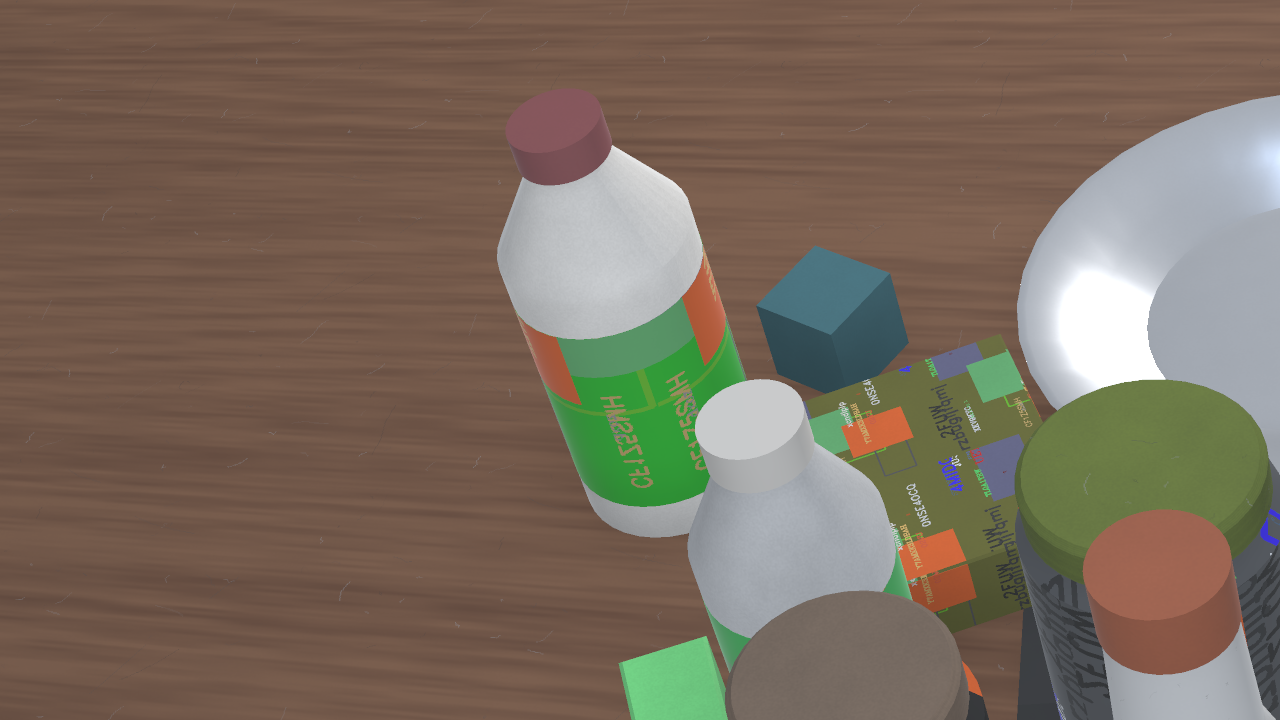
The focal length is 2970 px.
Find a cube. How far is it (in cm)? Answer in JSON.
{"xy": [832, 322], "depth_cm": 98.1}
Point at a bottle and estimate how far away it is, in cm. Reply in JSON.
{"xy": [615, 312], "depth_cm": 90.8}
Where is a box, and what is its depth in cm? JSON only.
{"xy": [943, 472], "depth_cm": 92.0}
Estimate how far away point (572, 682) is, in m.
0.940
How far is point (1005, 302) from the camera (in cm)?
101.5
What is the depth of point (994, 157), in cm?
107.1
